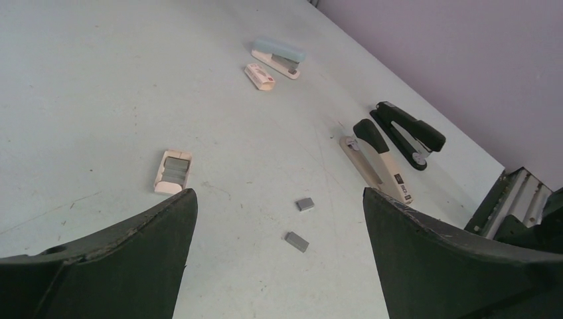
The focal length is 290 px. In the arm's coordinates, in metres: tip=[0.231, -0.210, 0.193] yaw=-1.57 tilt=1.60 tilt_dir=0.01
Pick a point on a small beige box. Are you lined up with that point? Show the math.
Small beige box: at (263, 80)
Where the gripper would land if lowered straight down: (220, 295)
Offset right in the image ≈ 0.020 m
Offset up in the image ≈ 0.346 m
Image right, in the arm's axes = (cos(yaw), sin(yaw)) = (cos(-1.57), sin(-1.57)) = (0.001, -1.000)
Image up, in the arm's axes = (-sin(yaw), cos(yaw)) = (1.000, 0.001)
Move = offset right × image right + offset up × image up = 0.020 × (0.001, -1.000) + 0.346 × (1.000, 0.001) = (0.346, -0.020) m
New position = tip + move = (0.231, -0.210) + (0.346, -0.020) = (0.577, -0.230) m
Length of the move = √(0.346² + (-0.020)²) = 0.347 m
Lined up (within 0.02 m)? 0.347 ≥ 0.02, so no
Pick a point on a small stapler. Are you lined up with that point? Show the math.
Small stapler: at (415, 137)
Where the gripper would land if lowered straight down: (220, 295)
Offset right in the image ≈ 0.304 m
Offset up in the image ≈ 0.284 m
Image right, in the arm's axes = (cos(yaw), sin(yaw)) = (cos(-1.57), sin(-1.57)) = (0.001, -1.000)
Image up, in the arm's axes = (-sin(yaw), cos(yaw)) = (1.000, 0.001)
Move = offset right × image right + offset up × image up = 0.304 × (0.001, -1.000) + 0.284 × (1.000, 0.001) = (0.284, -0.304) m
New position = tip + move = (0.231, -0.210) + (0.284, -0.304) = (0.515, -0.514) m
Length of the move = √(0.284² + (-0.304)²) = 0.416 m
Lined up (within 0.02 m)? 0.416 ≥ 0.02, so no
